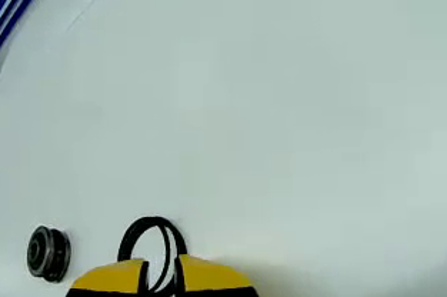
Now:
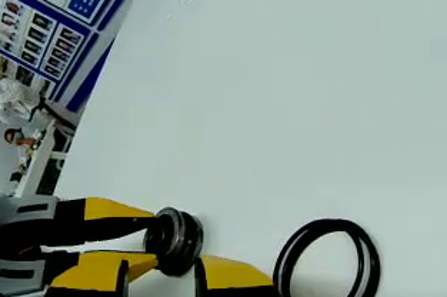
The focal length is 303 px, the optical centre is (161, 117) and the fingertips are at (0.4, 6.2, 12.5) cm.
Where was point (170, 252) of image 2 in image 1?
[45, 262]
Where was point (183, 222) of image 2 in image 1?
[52, 237]
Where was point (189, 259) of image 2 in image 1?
[61, 266]
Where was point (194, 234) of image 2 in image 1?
[62, 245]
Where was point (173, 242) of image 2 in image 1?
[45, 253]
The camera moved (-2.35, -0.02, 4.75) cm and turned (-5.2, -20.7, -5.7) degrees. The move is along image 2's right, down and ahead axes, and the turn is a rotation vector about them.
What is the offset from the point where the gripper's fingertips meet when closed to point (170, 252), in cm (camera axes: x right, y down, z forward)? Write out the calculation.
Match in image 1: (45, 262)
Lens distortion: too large to triangulate
Depth by eye ~ 16.6 cm
Right of the camera ~ 0.5 cm
Down from the camera ~ 8.0 cm
Offset = (right, down, depth) - fingertips = (0.5, 8.0, 16.6) - (0.4, 6.2, 12.5) = (0.1, 1.8, 4.1) cm
Is that point where the fingertips would close? no
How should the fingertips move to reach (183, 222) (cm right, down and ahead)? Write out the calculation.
Match in image 1: (52, 237)
Lens distortion: too large to triangulate
Depth by eye ~ 17.3 cm
Right of the camera ~ 1.3 cm
Down from the camera ~ 6.3 cm
Offset = (right, down, depth) - fingertips = (1.3, 6.3, 17.3) - (0.4, 6.2, 12.5) = (0.9, 0.1, 4.8) cm
Is that point where the fingertips would close? no
